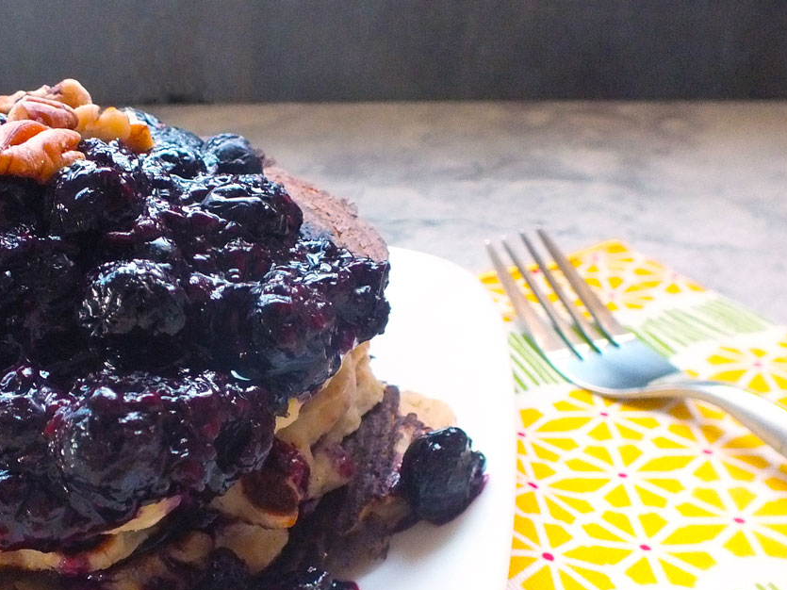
- Depth comparison between the spot at (679, 589) and the fork tine located at (560, 294): which is farther?
- The fork tine located at (560, 294).
- i need the depth for the spot at (122, 462)
- 0.215 metres.
- Can you tell how far the spot at (626, 524) is from the camera?
- 0.280 metres.
- Along the viewing direction, how far away is the spot at (365, 290)?
- 0.254 metres.
- How far is the spot at (679, 589) from the fork tine located at (560, 294)?
- 0.105 metres.
- How far would I have to move to get from the spot at (365, 290) to the spot at (626, 524) in a straight line?
- 0.075 metres.
